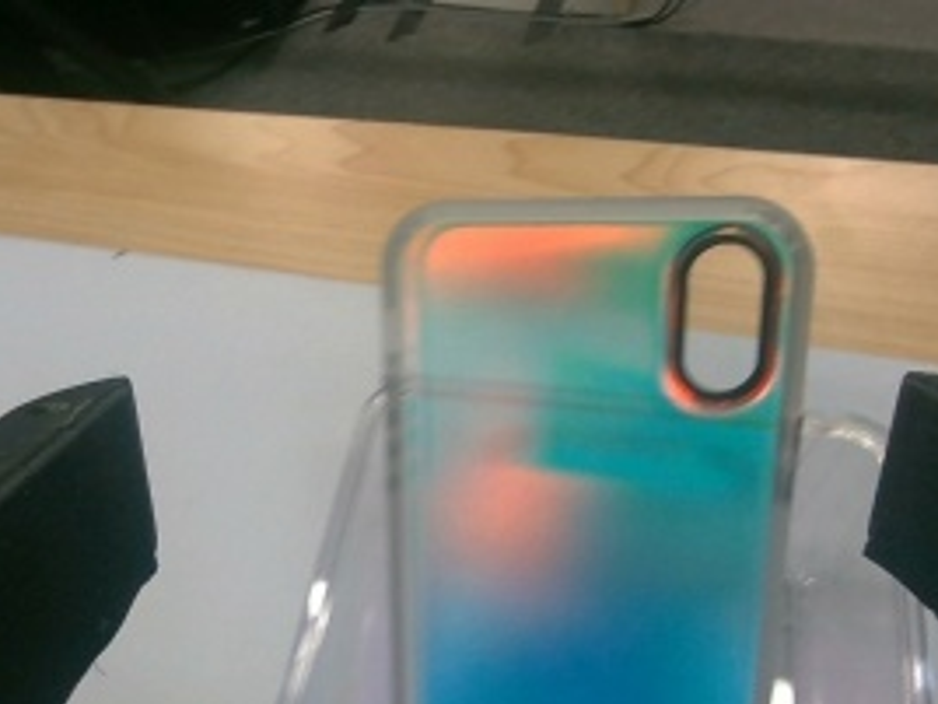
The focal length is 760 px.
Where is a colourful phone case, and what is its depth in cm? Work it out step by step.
Position in the image: (589, 478)
Endpoints: (393, 520), (782, 520)
Size in the image = 782 - 393 = 389 px
Actual size: about 6.9 cm
Depth = focal length * actual size / size in the image = 760 * 6.9 / 389 = 13.5 cm
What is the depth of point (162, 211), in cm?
33.5
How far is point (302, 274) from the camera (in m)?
0.30
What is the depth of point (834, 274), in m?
0.26
